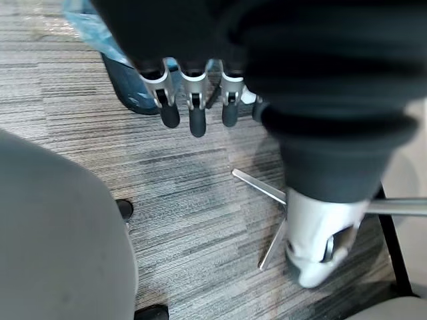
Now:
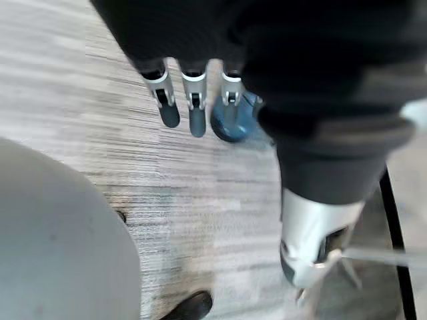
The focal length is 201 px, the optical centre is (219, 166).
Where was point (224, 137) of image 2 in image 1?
[134, 107]
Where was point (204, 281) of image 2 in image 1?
[145, 277]
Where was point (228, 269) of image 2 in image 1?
[173, 257]
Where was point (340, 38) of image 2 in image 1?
on the gripper
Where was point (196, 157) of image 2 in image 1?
[104, 140]
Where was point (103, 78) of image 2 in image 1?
out of view
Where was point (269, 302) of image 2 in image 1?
[228, 277]
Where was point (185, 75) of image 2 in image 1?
on the gripper
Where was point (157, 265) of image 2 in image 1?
hidden
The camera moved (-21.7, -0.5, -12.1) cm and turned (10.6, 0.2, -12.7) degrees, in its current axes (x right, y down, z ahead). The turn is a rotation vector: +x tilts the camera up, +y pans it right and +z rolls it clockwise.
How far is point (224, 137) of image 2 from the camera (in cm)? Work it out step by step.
In image 1: (134, 107)
Lens distortion: small
Corrected for the turn = (134, 107) rotated by (-10.6, -0.2, 12.7) degrees = (147, 129)
Shift in x = 147 - 224 = -77 px
Pixels from centre = 147 - 219 = -72 px
Depth = (focal length · move right - pixels from centre · move ahead) / shift = (201 · (-21.7) - (-72) · (-12.1)) / (-77) = (-4361.7 - 871.2) / (-77) = -5232.9 / (-77) = 68.0 cm
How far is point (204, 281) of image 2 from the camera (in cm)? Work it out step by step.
In image 1: (145, 277)
Lens distortion: small
Corrected for the turn = (145, 277) rotated by (-10.6, -0.2, 12.7) degrees = (105, 309)
Shift in x = 105 - 204 = -99 px
Pixels from centre = 105 - 219 = -114 px
Depth = (focal length · move right - pixels from centre · move ahead) / shift = (201 · (-21.7) - (-114) · (-12.1)) / (-99) = (-4361.7 - 1379.4) / (-99) = -5741.1 / (-99) = 58.0 cm
